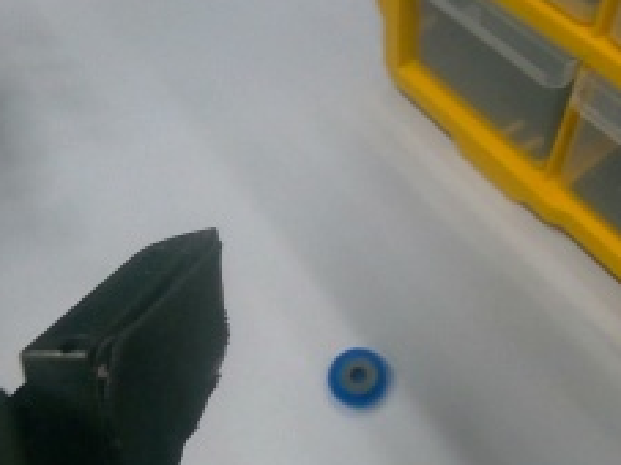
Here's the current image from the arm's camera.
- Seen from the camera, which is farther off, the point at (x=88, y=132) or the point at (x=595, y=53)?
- the point at (x=88, y=132)
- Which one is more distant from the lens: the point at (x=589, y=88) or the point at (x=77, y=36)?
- the point at (x=77, y=36)
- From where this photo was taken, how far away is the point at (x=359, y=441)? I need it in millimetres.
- 274 millimeters
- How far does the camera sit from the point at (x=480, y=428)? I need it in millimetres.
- 270 millimeters
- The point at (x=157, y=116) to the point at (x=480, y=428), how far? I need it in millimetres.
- 280 millimeters
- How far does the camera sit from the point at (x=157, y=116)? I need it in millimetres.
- 406 millimeters
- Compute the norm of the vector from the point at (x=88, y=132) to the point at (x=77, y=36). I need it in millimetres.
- 102 millimeters
